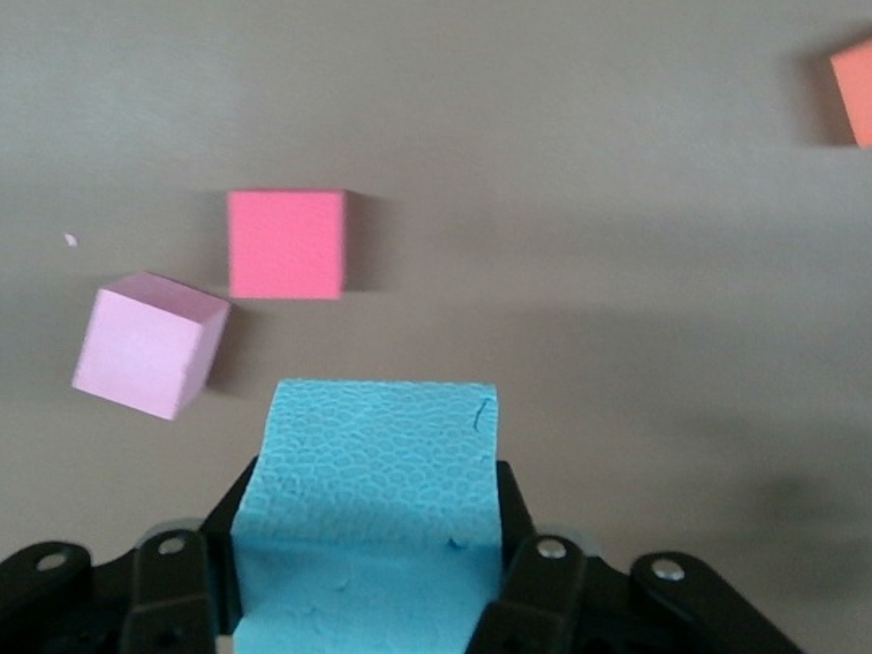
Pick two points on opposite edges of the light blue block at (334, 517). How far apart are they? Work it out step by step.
Actual size ≈ 5.3 cm
Edge pixels: (237, 517), (499, 517)
Size in pixels = 499 − 237 = 262 px
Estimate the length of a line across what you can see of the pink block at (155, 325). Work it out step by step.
Actual size ≈ 8.1 cm
Edge pixels: (129, 405), (170, 280)
Size in pixels = √((170 − 129)² + (405 − 280)²) = 132 px
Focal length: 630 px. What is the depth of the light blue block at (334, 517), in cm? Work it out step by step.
Depth = focal length × actual size ÷ size in pixels = 630 × 5.3 ÷ 262 = 12.7 cm
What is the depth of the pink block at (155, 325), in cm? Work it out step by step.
Depth = focal length × actual size ÷ size in pixels = 630 × 8.1 ÷ 132 = 38.7 cm
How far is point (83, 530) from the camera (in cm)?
43.6
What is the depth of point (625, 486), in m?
0.45
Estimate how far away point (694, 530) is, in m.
0.46
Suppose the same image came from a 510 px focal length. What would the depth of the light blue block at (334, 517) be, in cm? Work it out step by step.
Depth = focal length × actual size ÷ size in pixels = 510 × 5.3 ÷ 262 = 10.3 cm
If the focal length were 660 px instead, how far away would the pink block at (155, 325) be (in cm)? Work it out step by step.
Depth = focal length × actual size ÷ size in pixels = 660 × 8.1 ÷ 132 = 40.5 cm
